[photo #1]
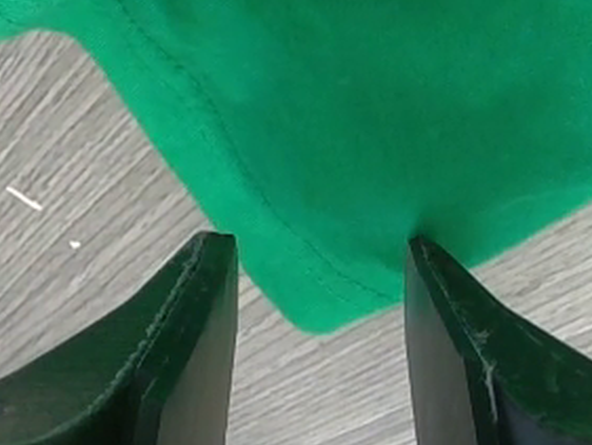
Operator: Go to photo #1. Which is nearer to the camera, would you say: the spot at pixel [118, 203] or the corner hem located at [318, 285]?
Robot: The corner hem located at [318, 285]
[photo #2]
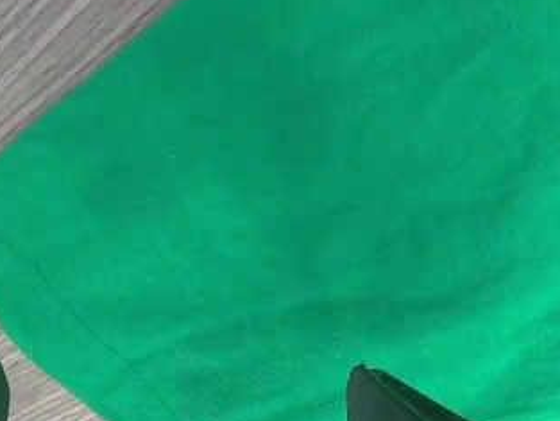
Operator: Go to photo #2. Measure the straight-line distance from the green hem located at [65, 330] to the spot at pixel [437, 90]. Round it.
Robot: Approx. 12 cm
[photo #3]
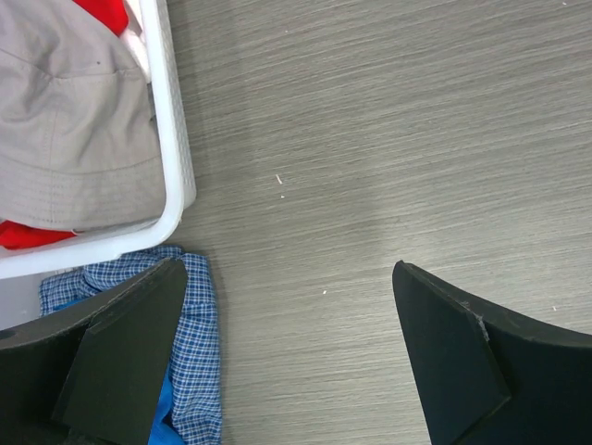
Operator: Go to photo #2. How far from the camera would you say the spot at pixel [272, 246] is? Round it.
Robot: Approx. 17 cm
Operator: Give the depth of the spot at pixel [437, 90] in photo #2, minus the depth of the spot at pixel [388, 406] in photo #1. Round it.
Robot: -6 cm
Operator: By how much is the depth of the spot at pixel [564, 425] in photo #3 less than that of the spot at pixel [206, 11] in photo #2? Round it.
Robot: 9 cm
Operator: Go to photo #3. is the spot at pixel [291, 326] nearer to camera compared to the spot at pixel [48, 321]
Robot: No
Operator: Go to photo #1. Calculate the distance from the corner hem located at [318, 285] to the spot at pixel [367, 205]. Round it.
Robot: Approx. 2 cm
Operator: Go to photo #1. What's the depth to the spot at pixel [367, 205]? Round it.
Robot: Approx. 16 cm
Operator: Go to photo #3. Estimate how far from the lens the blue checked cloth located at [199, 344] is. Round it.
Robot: Approx. 34 cm
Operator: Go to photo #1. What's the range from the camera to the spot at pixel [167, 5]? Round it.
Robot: Approx. 15 cm
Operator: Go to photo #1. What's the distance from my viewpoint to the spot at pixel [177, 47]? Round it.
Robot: Approx. 16 cm
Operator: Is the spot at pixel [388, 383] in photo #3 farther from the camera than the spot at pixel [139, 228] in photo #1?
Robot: Yes
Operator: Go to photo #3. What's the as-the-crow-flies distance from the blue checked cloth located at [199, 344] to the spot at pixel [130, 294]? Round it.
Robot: Approx. 25 cm
